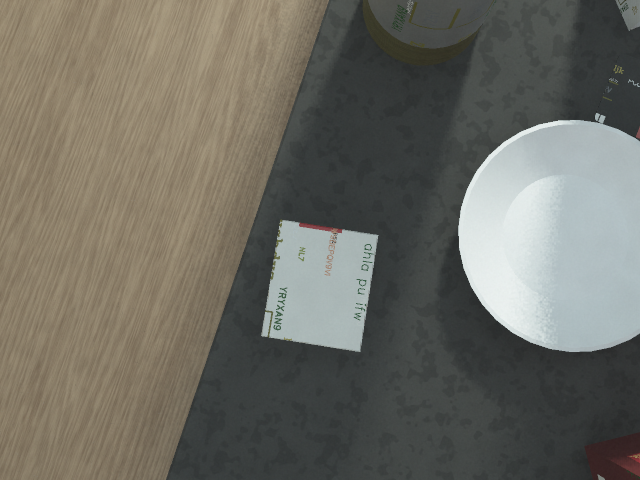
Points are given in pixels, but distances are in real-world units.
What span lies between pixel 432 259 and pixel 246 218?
0.86 meters

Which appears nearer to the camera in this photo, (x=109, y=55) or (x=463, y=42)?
(x=463, y=42)

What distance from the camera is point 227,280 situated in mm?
1386

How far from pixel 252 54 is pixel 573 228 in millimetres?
959

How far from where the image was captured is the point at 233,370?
1.835 ft

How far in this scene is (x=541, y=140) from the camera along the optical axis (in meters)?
0.55

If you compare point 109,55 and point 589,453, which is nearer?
point 589,453

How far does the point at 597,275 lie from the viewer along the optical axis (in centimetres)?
56.1

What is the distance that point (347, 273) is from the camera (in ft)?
1.76

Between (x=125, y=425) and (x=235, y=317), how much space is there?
2.922ft

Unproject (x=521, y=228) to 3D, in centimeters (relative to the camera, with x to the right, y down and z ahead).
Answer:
(14.3, -0.8, 56.3)

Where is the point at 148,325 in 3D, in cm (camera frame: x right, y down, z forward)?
(-29.7, 14.8, 138.0)

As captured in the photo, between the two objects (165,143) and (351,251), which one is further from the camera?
(165,143)

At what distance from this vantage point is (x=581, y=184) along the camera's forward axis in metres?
0.57

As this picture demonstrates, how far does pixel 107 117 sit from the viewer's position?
4.613 feet

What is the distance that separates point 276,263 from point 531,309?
0.18 meters

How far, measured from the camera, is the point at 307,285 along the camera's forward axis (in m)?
0.53

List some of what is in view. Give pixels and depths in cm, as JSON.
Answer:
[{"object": "plate", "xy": [558, 235], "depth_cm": 56.3}]
